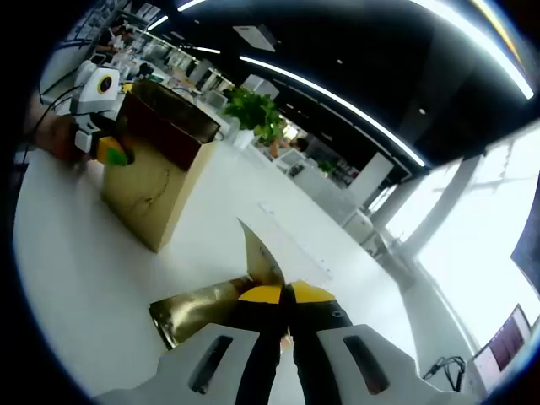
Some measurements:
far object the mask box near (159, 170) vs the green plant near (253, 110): green plant
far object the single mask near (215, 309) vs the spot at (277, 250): spot at (277, 250)
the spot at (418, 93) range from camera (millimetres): 1773
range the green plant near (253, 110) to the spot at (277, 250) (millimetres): 684
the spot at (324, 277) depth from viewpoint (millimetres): 420
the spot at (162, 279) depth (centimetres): 16
